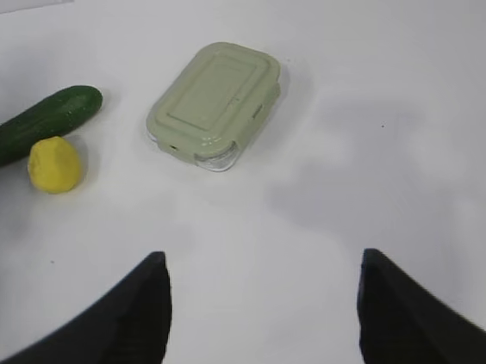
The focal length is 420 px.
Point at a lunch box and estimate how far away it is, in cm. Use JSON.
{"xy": [214, 103], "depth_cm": 41.8}
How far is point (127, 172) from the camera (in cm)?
46.6
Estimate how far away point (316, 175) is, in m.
0.428
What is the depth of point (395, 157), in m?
0.424
